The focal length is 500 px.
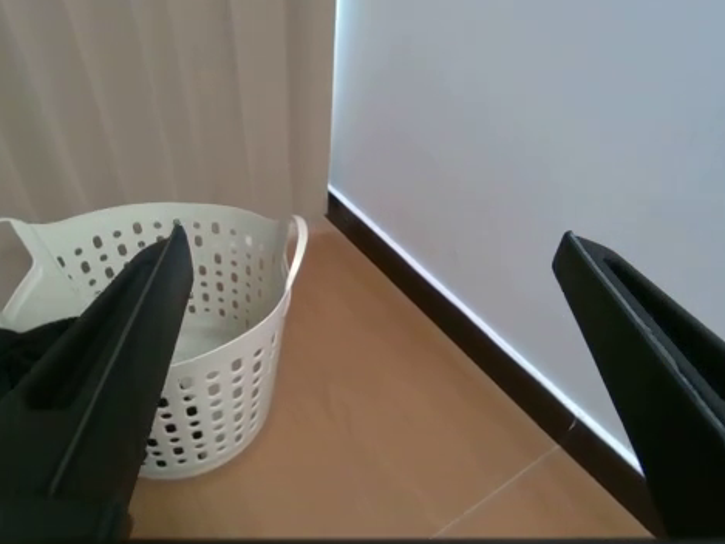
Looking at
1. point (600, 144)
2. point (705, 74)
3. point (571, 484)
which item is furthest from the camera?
point (571, 484)

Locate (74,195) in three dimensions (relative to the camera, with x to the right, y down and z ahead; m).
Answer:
(-0.541, -0.144, 0.909)

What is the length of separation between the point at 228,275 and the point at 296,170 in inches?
15.86

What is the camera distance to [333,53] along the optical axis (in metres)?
1.068

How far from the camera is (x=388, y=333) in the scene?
3.480 feet

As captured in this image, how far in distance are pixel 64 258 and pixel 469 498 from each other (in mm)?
749

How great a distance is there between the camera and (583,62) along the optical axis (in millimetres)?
655

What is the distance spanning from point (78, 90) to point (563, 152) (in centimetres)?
79.4

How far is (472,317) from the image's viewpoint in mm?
988

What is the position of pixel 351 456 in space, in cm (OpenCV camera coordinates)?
(-1.9, 31.2, 83.8)

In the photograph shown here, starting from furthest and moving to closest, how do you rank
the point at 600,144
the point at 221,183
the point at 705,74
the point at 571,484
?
the point at 221,183, the point at 571,484, the point at 600,144, the point at 705,74

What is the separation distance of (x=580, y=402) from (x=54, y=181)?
995mm

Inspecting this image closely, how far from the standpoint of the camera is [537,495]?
80.2cm

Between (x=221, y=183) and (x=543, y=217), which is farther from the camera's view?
(x=221, y=183)

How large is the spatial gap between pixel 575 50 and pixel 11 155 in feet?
2.998

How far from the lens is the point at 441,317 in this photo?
1.065 meters

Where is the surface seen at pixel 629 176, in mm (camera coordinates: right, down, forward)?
(341, -121, 654)

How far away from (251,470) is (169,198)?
589 millimetres

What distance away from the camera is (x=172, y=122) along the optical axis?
0.965 m

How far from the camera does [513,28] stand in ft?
2.370

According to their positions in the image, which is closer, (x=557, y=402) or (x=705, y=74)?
(x=705, y=74)

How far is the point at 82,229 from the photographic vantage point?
78.5 centimetres

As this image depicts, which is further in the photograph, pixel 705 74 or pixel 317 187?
pixel 317 187
